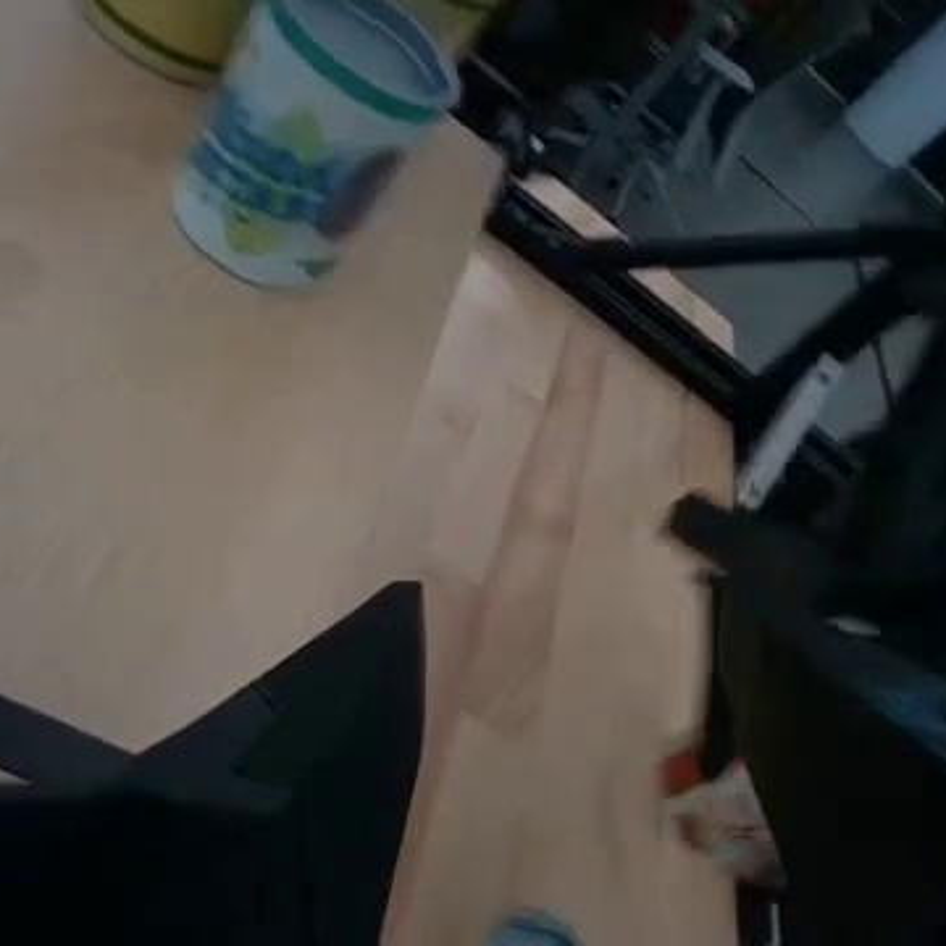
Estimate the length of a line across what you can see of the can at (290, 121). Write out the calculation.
True span: about 5.7 cm
Endpoints: (224, 73), (383, 190)
Span in pixels = sqrt((383 - 224)^2 + (190 - 73)^2) = 197 px
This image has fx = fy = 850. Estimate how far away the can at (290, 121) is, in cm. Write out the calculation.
Distance = focal length * true span / span in pixels = 850 * 5.7 / 197 = 24.6 cm
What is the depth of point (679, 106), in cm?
274.9
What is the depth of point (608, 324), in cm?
75.1
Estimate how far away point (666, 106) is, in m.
2.749
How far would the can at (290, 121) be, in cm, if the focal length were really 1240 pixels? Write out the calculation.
Distance = focal length * true span / span in pixels = 1240 * 5.7 / 197 = 35.9 cm
